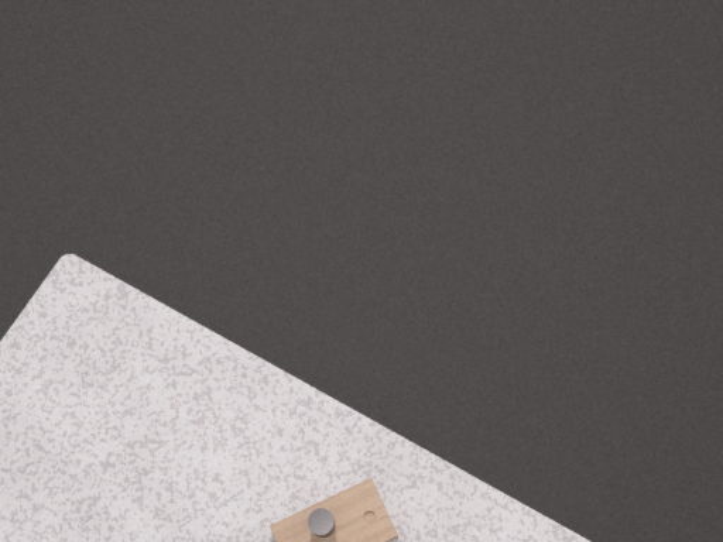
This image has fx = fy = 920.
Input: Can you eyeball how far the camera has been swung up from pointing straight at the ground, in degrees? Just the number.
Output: 20
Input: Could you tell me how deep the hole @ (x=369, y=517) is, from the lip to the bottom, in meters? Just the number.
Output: 0.004
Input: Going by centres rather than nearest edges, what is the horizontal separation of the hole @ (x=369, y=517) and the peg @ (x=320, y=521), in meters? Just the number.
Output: 0.038
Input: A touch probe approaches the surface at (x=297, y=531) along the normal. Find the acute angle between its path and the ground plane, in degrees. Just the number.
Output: 90
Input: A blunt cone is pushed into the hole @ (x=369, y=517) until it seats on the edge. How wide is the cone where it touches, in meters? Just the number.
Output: 0.010
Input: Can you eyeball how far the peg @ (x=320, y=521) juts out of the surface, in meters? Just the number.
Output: 0.031
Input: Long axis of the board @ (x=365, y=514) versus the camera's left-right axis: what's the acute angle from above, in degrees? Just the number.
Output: 25
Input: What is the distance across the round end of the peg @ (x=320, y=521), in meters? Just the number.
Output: 0.020
